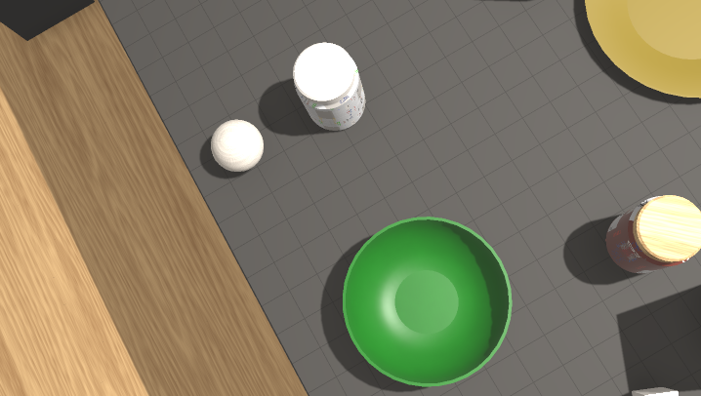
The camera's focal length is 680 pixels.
From where this photo was taken, how far away is the bowl @ [427, 301]?
=> About 28 in from the camera.
60 in: is the ball @ [237, 145] farther than that from the camera?
=> nope
distance from camera to pixel [448, 246]?
=> It's roughly 28 in from the lens.
What is the depth value of the jar @ [656, 234]?
=> Around 24 in.
Looking at this photo, what's the depth of pixel [87, 10]?
=> I'd estimate 70 in.
Which is nearer to us in this shot, pixel [350, 89] or pixel [257, 95]?
=> That would be pixel [350, 89].
Is pixel [470, 294] in front of pixel [209, 217], as seen from the camera?
=> yep
In this picture, how far from the camera is pixel [400, 264]?
=> Pixel [400, 264] sits about 28 in away.
